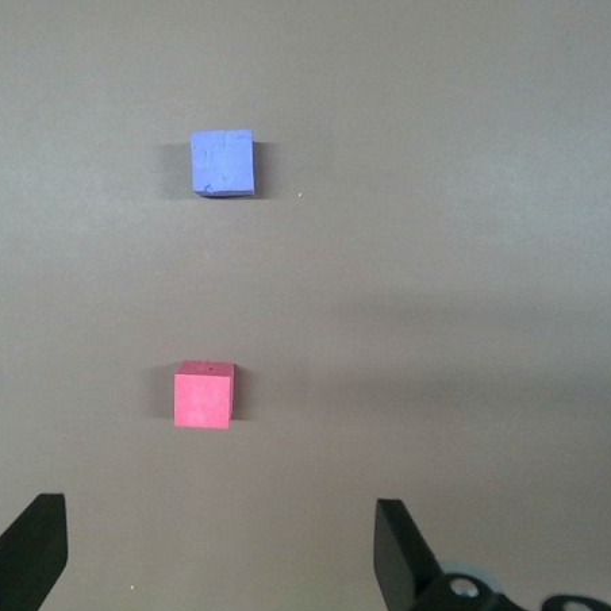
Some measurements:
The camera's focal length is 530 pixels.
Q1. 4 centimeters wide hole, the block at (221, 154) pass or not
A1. no

